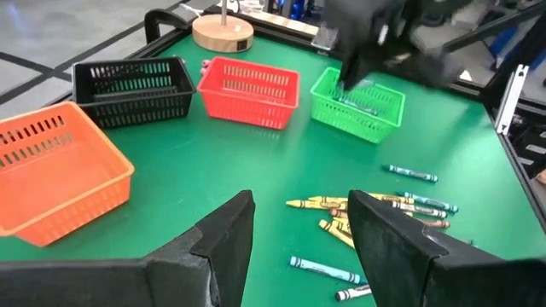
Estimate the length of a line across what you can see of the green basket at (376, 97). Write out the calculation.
Physical size: about 15.7 cm
Edge pixels: (311, 90), (400, 122)
Apparent size = sqrt((400 - 311)^2 + (122 - 90)^2) = 95 px
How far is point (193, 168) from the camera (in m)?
0.372
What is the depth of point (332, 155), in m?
0.440
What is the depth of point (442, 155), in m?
0.487
